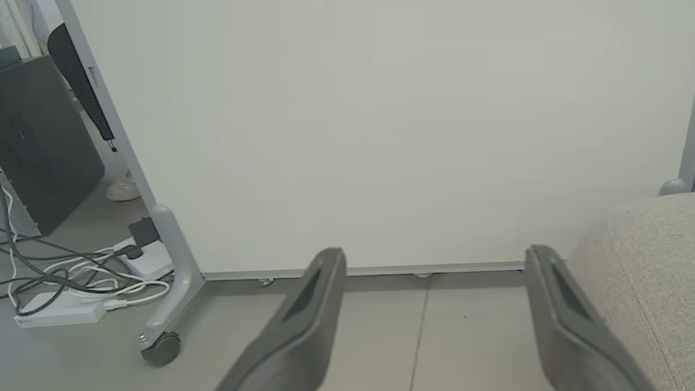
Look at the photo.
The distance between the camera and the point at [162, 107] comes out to 0.830 metres.
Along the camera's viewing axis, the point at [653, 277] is 0.346 metres out.
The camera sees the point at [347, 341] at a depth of 0.835 metres.
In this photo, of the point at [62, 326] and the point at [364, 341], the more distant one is the point at [62, 326].
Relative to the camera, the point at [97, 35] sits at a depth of 0.792 metres.
